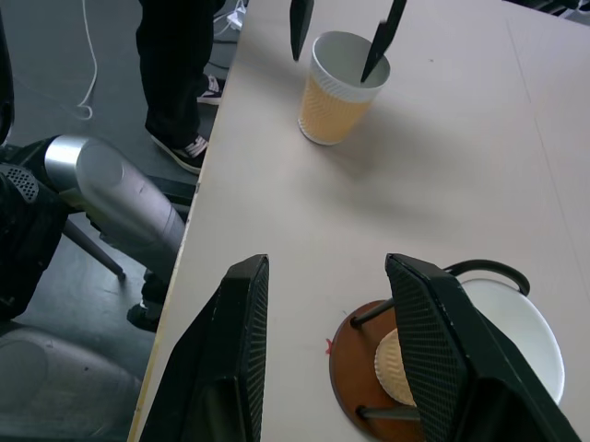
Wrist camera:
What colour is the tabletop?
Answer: The tabletop is a pale off-white colour.
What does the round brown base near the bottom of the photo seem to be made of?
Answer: Brown wood
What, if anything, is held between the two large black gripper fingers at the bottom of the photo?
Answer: Nothing is held between those two fingers, as there is an open gap with the table showing through.
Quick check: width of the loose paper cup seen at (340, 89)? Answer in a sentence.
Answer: To fit around the loose paper cup seen at (340, 89), the fingers should spread 6.1 centimetres.
